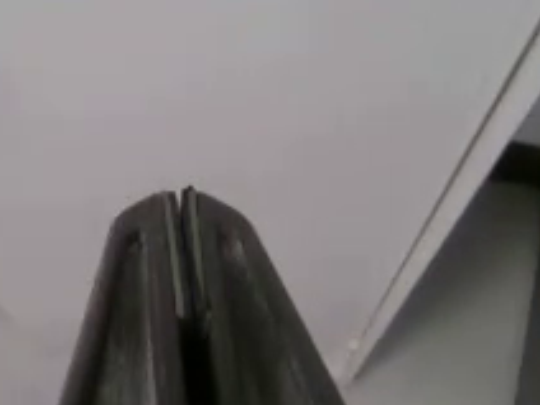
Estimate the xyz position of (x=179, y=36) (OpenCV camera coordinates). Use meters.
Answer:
(-0.046, -0.081, 0.418)

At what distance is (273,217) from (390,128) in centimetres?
15.1

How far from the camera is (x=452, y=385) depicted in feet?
3.212

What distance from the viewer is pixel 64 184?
61.0 centimetres

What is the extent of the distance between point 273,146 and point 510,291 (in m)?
0.601

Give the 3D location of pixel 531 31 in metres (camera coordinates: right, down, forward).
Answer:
(0.102, -0.068, 0.368)

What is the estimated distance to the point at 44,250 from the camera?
0.749 m

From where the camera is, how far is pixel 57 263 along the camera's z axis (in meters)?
0.768

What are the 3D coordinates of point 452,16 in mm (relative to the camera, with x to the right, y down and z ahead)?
(72, -76, 369)

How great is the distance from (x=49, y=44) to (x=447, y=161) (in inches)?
8.81

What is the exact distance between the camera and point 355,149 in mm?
482

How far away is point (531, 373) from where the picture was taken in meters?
0.924

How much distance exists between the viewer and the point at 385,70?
410 millimetres

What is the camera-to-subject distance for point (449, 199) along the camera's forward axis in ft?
1.693

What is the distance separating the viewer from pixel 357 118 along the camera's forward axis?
0.454m
